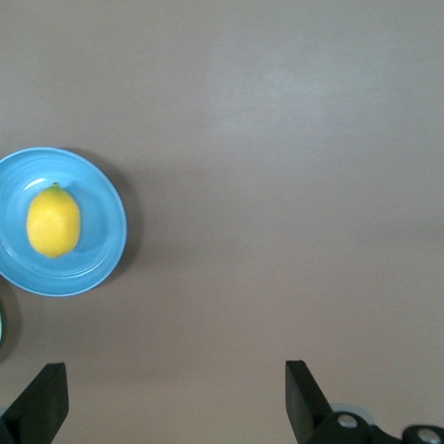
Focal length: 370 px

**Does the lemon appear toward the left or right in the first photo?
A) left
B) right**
A

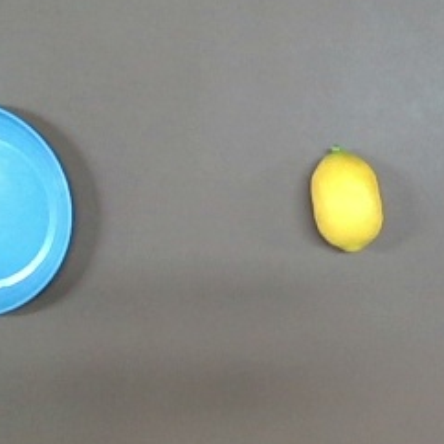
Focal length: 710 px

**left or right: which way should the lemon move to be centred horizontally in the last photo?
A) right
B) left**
B

